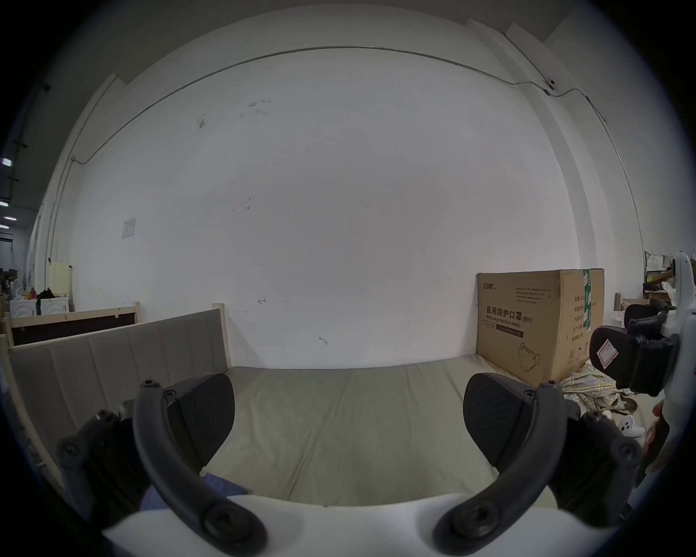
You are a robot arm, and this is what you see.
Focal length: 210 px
Operator: Which is closer to the camera if you compare the spot at column 173, row 344 and the spot at column 166, row 248?
Robot: spot at column 173, row 344
Operator: At what distance from the camera does the spot at column 270, row 145 appear (centimetres)? Just the number.
Robot: 107
Operator: Give me the depth of the spot at column 218, row 240. [centimetres] Just the number.
Robot: 107
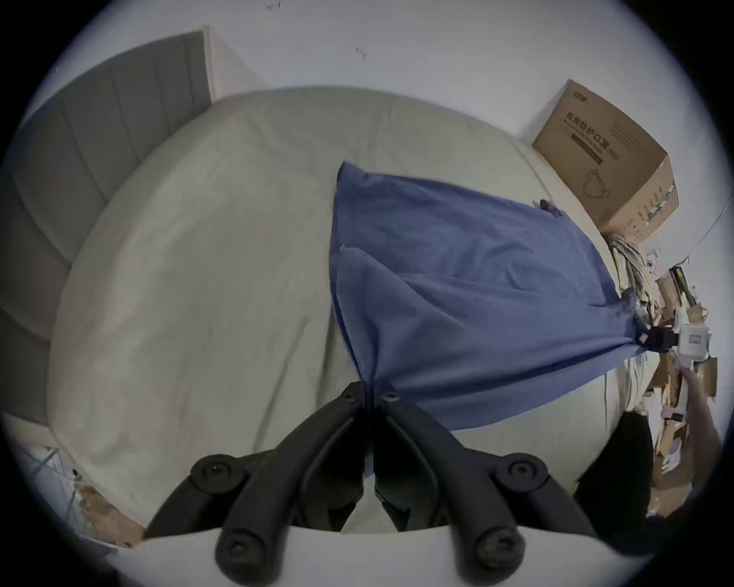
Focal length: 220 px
Operator: Which is closer to the camera if you compare the spot at column 487, row 285 and the spot at column 501, row 159?
Robot: spot at column 487, row 285
Operator: At what distance from the camera does the spot at column 272, row 173 appear (centimetres)? Just the number.
Robot: 26
Operator: Give me the depth of the spot at column 319, row 339. [centimetres] Just the number.
Robot: 18
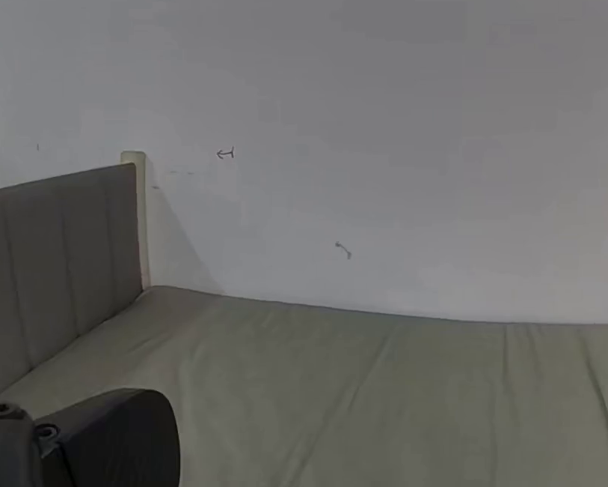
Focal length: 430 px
Operator: Which is closer to the camera if you compare the spot at column 449, row 149 and the spot at column 52, row 94?
Robot: spot at column 449, row 149
Operator: At what distance from the camera does the spot at column 336, row 31 appear (centimetres)? Just the number.
Robot: 96
Operator: Give me the depth of the spot at column 201, row 446. [centimetres] Just the number.
Robot: 63
